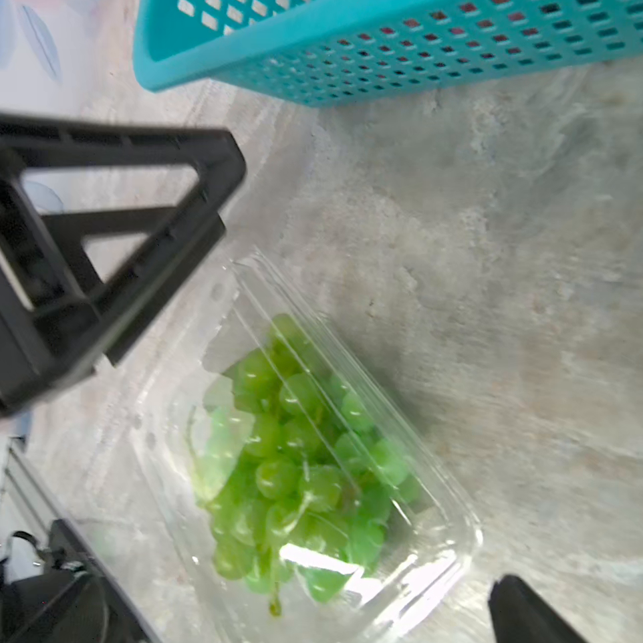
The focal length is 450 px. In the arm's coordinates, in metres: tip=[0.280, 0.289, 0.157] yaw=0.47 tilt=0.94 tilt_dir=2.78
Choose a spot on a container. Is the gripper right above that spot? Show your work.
Container: at (294, 639)
Where the gripper would land: (533, 513)
Offset right in the image: about -0.147 m
Offset up in the image: about -0.088 m
Image right, in the arm's axes = (cos(yaw), sin(yaw)) = (cos(0.47), sin(0.47)) = (0.892, 0.453)
Image up, in the arm's axes = (-sin(yaw), cos(yaw)) = (-0.453, 0.892)
Move = offset right * image right + offset up * image up = -0.147 * (0.892, 0.453) + (-0.088) * (-0.453, 0.892) = (-0.091, -0.145) m
New position = tip + move = (0.280, 0.289) + (-0.091, -0.145) = (0.189, 0.144) m
Length of the move = sqrt((-0.091)^2 + (-0.145)^2) = 0.171 m
Lined up (within 0.02 m)? 0.171 >= 0.02, so no
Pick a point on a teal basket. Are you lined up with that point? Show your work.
Teal basket: at (414, 37)
Where the gripper would land: (533, 513)
Offset right in the image: about -0.011 m
Offset up in the image: about 0.184 m
Image right, in the arm's axes = (cos(yaw), sin(yaw)) = (cos(0.47), sin(0.47)) = (0.892, 0.453)
Image up, in the arm's axes = (-sin(yaw), cos(yaw)) = (-0.453, 0.892)
Move = offset right * image right + offset up * image up = -0.011 * (0.892, 0.453) + 0.184 * (-0.453, 0.892) = (-0.093, 0.159) m
New position = tip + move = (0.280, 0.289) + (-0.093, 0.159) = (0.187, 0.448) m
Length of the move = sqrt((-0.093)^2 + 0.159^2) = 0.184 m
Lined up (within 0.02 m)? 0.184 >= 0.02, so no
